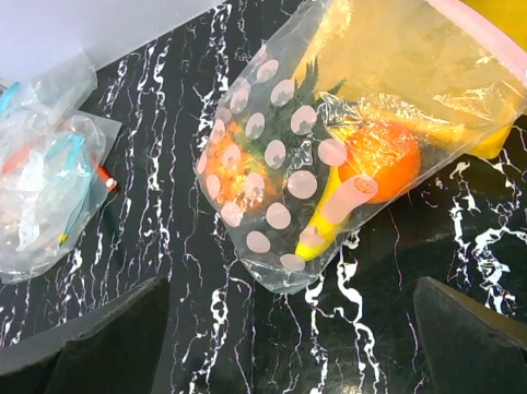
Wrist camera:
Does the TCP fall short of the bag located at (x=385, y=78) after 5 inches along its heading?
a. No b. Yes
b
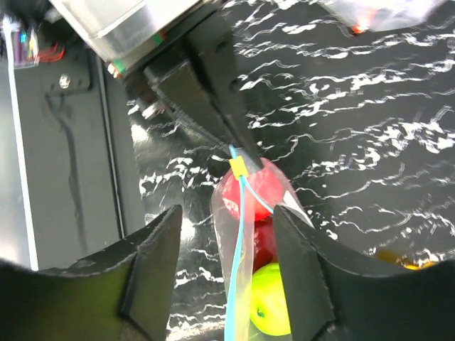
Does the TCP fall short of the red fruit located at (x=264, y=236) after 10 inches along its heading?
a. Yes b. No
b
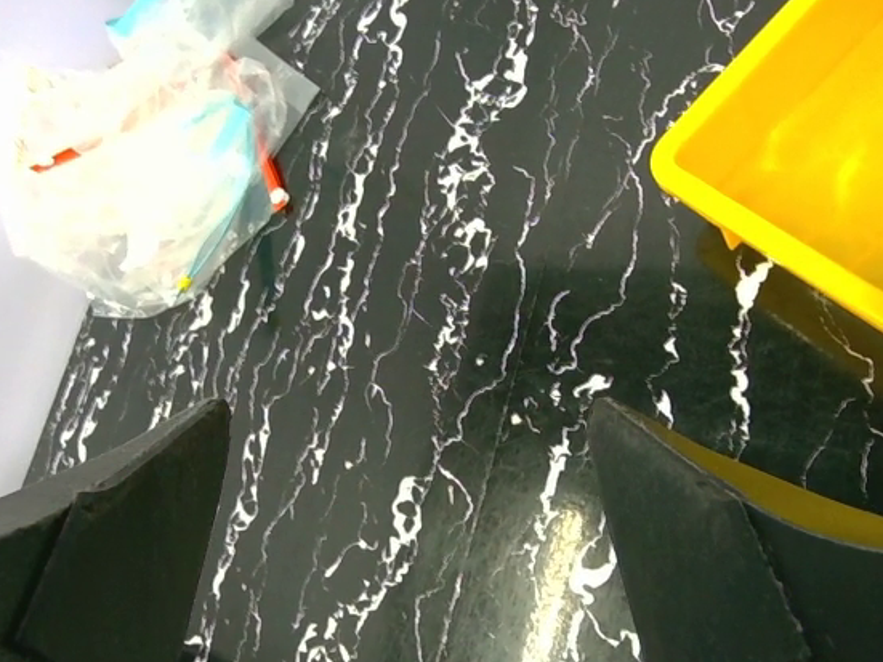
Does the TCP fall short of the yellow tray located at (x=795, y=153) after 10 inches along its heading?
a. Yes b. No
b
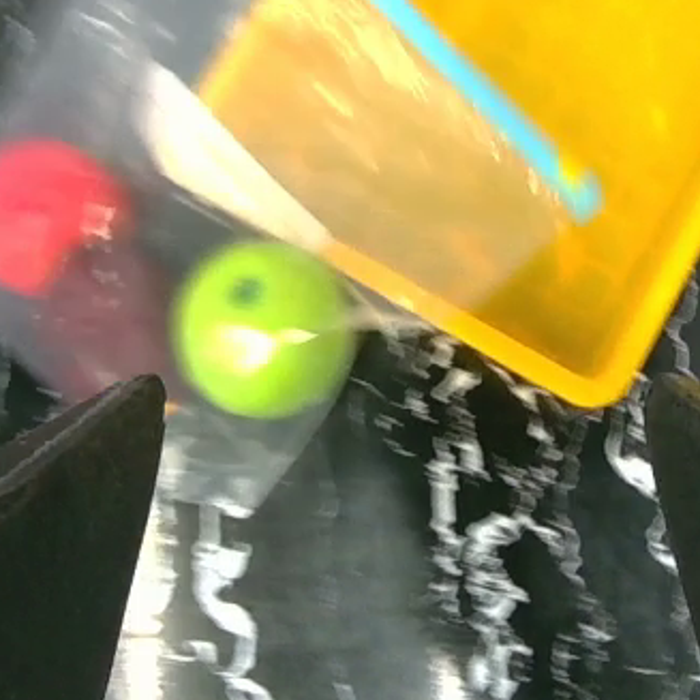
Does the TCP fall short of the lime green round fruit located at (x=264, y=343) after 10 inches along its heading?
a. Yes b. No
b
